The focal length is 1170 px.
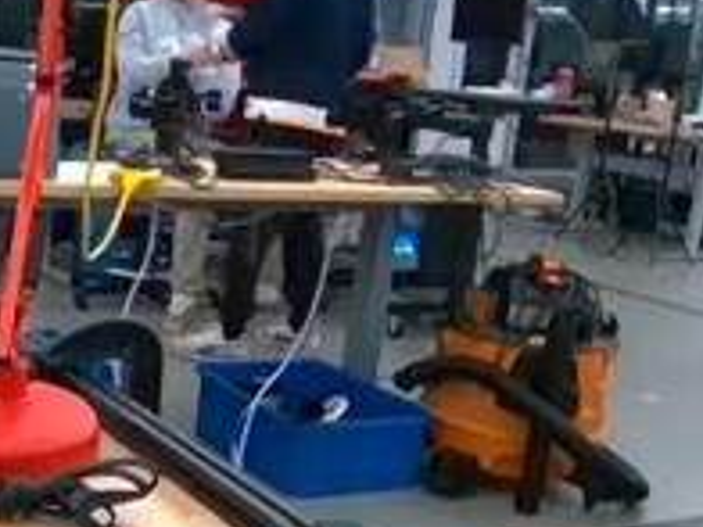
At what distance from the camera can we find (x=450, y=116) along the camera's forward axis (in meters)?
3.943

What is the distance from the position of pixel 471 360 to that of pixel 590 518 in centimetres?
46.6

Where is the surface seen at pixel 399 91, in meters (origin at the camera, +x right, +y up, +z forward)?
(0.123, 0.519, 3.744)

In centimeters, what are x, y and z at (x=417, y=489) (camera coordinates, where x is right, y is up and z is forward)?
(15.1, -56.1, 293.5)

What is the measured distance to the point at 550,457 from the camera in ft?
9.636

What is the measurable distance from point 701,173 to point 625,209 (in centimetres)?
41.1

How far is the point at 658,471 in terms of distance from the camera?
3.354 m

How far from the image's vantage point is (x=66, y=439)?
62.9 cm

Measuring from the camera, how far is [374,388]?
301.3 cm

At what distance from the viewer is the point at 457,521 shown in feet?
9.080

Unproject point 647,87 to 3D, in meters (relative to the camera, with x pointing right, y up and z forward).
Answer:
(1.260, 0.763, 5.700)

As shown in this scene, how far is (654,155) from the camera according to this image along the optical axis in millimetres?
5962

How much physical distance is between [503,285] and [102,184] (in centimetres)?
107.9

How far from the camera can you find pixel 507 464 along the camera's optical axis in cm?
293.2

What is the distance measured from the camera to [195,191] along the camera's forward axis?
2.486 metres
